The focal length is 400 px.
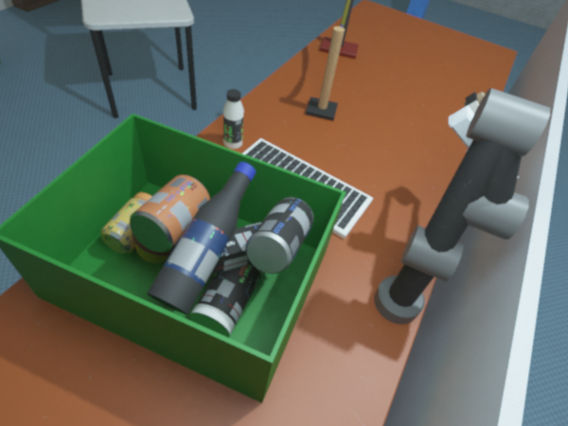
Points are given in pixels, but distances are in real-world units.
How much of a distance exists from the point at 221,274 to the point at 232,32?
237.6cm

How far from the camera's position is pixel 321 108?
3.418 ft

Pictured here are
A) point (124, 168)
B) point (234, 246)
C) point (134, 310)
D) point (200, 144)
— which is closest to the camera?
point (134, 310)

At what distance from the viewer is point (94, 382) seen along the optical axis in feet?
1.873

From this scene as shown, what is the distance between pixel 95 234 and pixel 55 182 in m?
0.160

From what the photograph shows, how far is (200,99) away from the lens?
6.903 feet

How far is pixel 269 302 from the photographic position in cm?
67.9

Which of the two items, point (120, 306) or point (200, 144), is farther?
point (200, 144)

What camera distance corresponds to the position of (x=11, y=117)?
72.96 inches

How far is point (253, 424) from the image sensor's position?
55.8 centimetres

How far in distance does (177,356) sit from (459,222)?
438mm

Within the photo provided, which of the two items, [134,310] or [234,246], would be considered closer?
[134,310]

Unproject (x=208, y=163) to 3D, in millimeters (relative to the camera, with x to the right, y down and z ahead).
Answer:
(-135, -89, 709)

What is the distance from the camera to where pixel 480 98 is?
706mm

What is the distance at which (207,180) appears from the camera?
74.4cm

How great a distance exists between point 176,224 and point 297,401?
316 mm

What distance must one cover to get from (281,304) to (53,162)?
57.75 inches

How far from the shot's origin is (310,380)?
1.987 ft

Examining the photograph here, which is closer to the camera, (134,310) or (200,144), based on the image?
(134,310)

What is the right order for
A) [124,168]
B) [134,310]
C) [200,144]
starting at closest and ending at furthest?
[134,310] < [200,144] < [124,168]

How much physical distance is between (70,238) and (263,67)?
1962 mm

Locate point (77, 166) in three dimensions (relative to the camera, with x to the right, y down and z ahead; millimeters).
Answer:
(-319, -72, 613)

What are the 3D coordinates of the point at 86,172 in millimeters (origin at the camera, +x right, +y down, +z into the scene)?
(-317, -65, 639)
